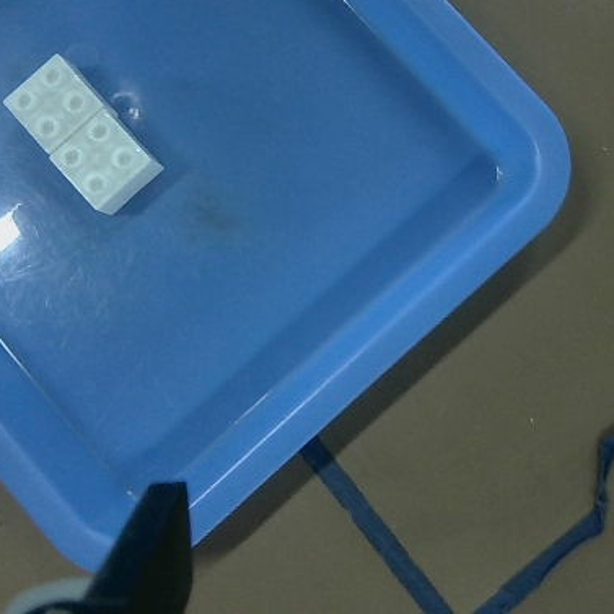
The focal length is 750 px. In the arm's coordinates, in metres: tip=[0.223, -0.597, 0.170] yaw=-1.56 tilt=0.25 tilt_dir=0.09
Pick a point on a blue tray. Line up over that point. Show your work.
Blue tray: at (362, 162)
Where the gripper would land: (399, 417)
Gap right in the image ≈ -0.015 m
Gap up in the image ≈ 0.113 m
Image right, in the arm's axes = (cos(yaw), sin(yaw)) = (cos(-1.56), sin(-1.56)) = (0.011, -1.000)
Image up, in the arm's axes = (-sin(yaw), cos(yaw)) = (1.000, 0.011)
Move = gap right · image right + gap up · image up = -0.015 · (0.011, -1.000) + 0.113 · (1.000, 0.011) = (0.113, 0.016) m
New position = tip + move = (0.223, -0.597) + (0.113, 0.016) = (0.336, -0.581) m
Distance to move = √(0.113² + 0.016²) = 0.114 m
Lined up before the move (within 0.02 m)? 0.114 ≥ 0.02, so no
